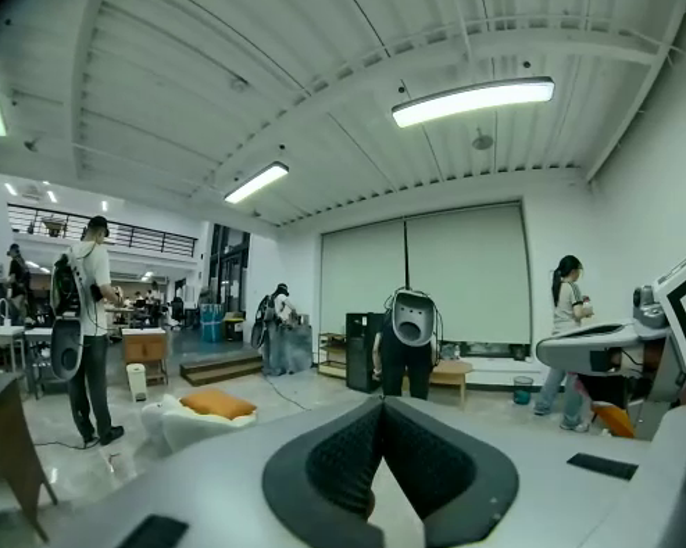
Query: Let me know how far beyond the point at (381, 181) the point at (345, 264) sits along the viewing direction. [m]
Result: Close to 0.98 m.
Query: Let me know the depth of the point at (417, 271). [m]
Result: Around 3.13 m.
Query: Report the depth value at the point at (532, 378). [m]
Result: It's 1.90 m away.
